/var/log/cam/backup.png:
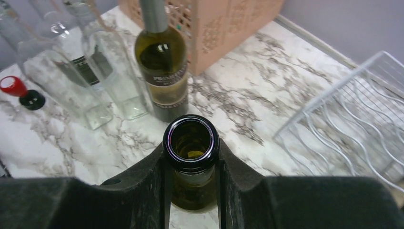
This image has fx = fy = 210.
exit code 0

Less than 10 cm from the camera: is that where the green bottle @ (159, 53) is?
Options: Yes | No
No
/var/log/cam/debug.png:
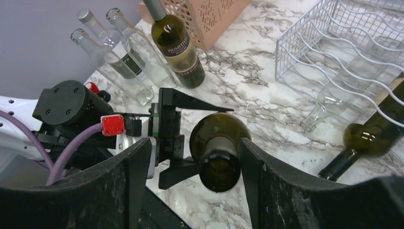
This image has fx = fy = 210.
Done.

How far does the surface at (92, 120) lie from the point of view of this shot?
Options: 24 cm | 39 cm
24 cm
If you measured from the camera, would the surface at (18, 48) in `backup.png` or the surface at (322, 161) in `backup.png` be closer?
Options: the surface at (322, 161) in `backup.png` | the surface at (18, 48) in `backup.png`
the surface at (18, 48) in `backup.png`
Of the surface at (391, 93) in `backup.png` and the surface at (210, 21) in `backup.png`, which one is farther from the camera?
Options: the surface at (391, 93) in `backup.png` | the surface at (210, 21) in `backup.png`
the surface at (391, 93) in `backup.png`
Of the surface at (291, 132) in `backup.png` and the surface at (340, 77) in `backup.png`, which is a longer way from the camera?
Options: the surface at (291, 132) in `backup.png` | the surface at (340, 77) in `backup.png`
the surface at (340, 77) in `backup.png`
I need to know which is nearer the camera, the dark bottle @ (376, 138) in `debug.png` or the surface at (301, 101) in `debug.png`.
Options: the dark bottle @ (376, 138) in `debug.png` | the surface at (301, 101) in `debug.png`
the dark bottle @ (376, 138) in `debug.png`
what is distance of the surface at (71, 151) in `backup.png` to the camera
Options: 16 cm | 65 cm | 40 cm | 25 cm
40 cm
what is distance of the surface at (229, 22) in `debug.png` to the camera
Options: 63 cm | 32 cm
63 cm
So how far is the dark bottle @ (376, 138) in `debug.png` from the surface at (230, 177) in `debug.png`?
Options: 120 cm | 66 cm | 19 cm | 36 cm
36 cm
